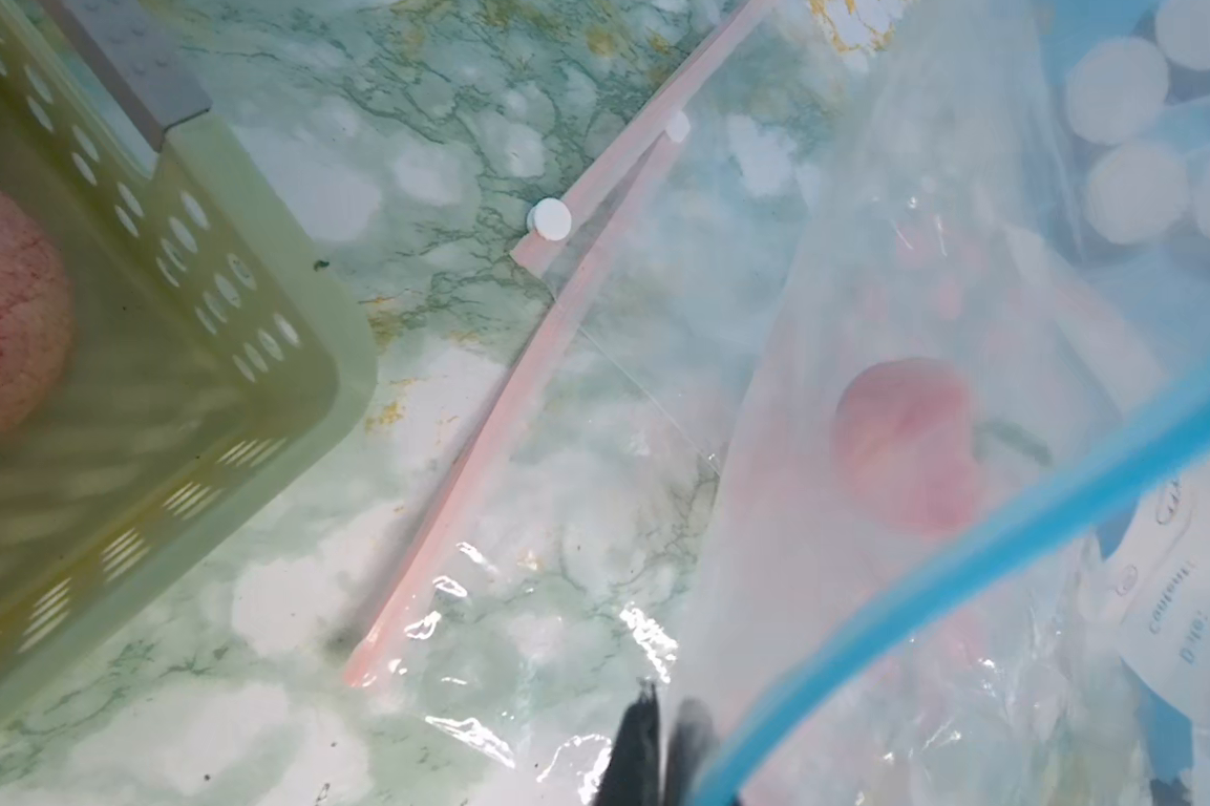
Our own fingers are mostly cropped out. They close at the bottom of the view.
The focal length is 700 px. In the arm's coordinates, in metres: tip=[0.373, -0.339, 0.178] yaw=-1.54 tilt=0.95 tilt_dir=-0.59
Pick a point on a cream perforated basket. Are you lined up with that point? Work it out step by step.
Cream perforated basket: at (14, 555)
Where the gripper would land if it went straight down: (320, 631)
Offset right in the image: about -0.074 m
Offset up in the image: about 0.021 m
Image right, in the arm's axes = (cos(yaw), sin(yaw)) = (cos(-1.54), sin(-1.54)) = (0.031, -1.000)
Image up, in the arm's axes = (-sin(yaw), cos(yaw)) = (1.000, 0.031)
Move = offset right * image right + offset up * image up = -0.074 * (0.031, -1.000) + 0.021 * (1.000, 0.031) = (0.019, 0.075) m
Goal = tip + move = (0.373, -0.339) + (0.019, 0.075) = (0.392, -0.264) m
Distance to move = sqrt(0.019^2 + 0.075^2) = 0.077 m
Lined up (within 0.02 m)? 0.077 >= 0.02, so no
